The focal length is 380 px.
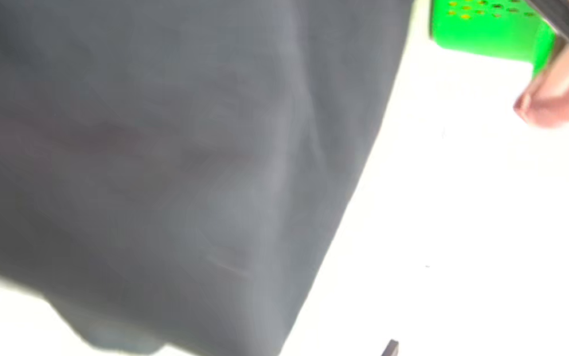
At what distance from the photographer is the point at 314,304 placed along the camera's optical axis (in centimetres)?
29.5

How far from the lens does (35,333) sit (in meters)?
0.10

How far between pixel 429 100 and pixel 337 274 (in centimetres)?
26.9

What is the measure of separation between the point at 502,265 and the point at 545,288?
60mm

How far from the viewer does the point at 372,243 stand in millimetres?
402

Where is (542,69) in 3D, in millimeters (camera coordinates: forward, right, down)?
(381, 208, -82)

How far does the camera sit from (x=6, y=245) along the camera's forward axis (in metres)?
0.09

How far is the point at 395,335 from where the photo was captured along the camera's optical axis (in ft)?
1.89

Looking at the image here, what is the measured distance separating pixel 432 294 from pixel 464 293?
51mm

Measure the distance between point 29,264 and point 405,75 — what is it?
0.37 meters

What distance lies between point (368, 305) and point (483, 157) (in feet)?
1.20

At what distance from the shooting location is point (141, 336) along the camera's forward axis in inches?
5.41

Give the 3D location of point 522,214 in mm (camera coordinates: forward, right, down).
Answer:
(673, 350, 55)

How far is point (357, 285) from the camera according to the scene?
0.38 metres

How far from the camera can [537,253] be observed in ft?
2.21

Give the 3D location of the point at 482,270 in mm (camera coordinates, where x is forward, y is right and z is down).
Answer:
(711, 316, 147)

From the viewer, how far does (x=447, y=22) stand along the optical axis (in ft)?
1.38
